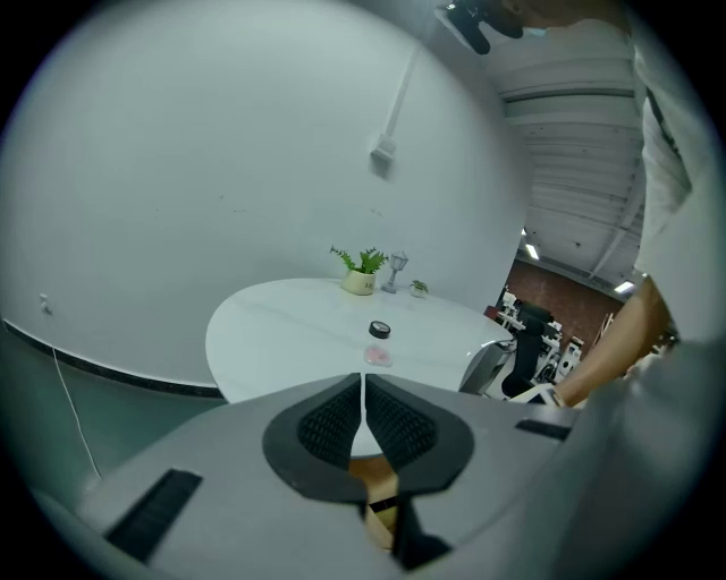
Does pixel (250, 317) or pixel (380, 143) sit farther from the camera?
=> pixel (380, 143)
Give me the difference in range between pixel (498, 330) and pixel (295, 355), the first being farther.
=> about 45.9 centimeters
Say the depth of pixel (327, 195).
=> about 59.7 centimeters
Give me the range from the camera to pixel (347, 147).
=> about 55.2 centimeters
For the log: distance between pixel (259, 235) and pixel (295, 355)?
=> about 49.9 centimeters
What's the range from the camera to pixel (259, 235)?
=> about 54.1 centimeters
